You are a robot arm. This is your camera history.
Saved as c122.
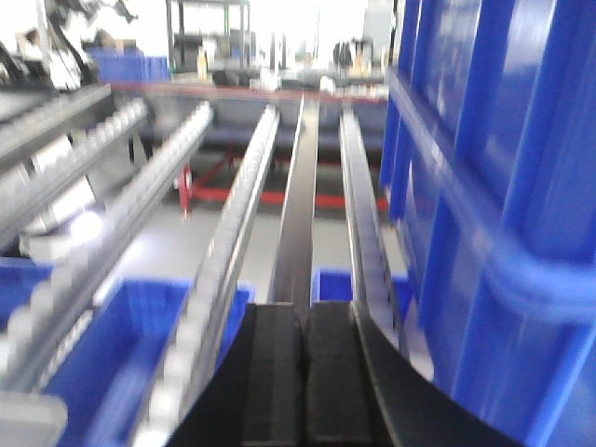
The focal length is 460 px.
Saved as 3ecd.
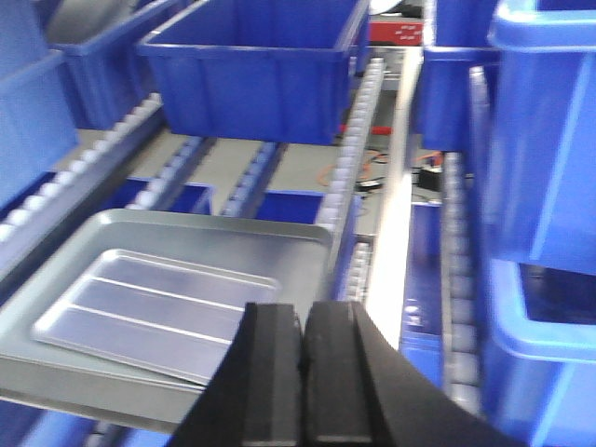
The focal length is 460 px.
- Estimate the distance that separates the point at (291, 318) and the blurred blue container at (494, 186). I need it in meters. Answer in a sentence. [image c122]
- The straight-line distance between the point at (291, 318) and the blurred blue container at (494, 186) is 0.202 m.
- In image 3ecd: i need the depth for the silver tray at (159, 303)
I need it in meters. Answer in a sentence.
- The estimated depth of the silver tray at (159, 303) from the camera is 0.526 m.
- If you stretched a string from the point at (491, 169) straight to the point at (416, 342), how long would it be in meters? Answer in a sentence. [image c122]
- Taking depth into account, the point at (491, 169) and the point at (416, 342) are 0.186 m apart.
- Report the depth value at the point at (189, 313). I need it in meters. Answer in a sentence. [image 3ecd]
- From the lens, the point at (189, 313) is about 0.512 m away.
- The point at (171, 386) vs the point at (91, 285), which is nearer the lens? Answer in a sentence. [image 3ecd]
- Of the point at (171, 386) and the point at (91, 285), the shallower in depth is the point at (171, 386).
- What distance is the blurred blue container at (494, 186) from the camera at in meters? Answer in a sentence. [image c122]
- The range from the camera to the blurred blue container at (494, 186) is 0.268 m.
